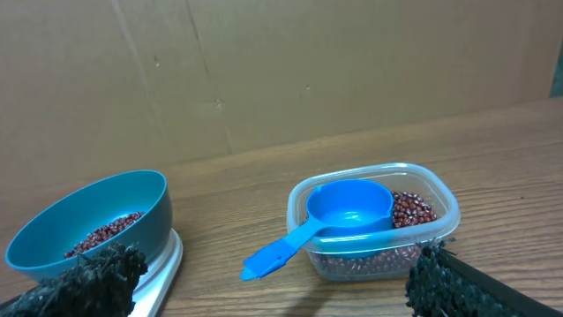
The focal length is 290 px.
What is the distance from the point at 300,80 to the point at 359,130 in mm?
165

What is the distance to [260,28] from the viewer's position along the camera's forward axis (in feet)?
1.76

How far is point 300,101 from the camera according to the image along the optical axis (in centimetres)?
59.4

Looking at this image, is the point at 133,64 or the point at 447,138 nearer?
the point at 447,138

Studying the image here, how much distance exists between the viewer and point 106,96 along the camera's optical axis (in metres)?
0.61

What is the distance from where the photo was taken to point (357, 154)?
524 mm

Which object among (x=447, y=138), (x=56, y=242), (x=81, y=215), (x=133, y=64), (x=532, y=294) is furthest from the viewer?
(x=133, y=64)

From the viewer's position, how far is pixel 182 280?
341mm

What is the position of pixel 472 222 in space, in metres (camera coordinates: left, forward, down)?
(-0.216, 0.324, 0.073)

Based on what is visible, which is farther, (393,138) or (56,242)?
(393,138)

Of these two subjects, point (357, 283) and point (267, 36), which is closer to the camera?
point (357, 283)

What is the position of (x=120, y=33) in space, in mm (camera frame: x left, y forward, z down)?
(317, 554, -247)

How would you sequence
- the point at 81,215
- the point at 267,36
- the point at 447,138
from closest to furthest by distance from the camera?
the point at 81,215, the point at 447,138, the point at 267,36

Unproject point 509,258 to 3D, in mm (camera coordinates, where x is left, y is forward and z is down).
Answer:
(-220, 275, 96)

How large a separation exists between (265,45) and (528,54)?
19.26 inches

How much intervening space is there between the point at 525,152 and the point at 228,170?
490mm

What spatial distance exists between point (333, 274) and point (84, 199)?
34.0 centimetres

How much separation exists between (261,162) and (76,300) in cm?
51.0

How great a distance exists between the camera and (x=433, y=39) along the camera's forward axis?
1.728ft

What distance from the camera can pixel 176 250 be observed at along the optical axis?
0.36m

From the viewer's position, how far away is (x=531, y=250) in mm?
278

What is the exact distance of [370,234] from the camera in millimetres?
245

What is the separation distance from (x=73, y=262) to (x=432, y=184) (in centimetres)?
35.3
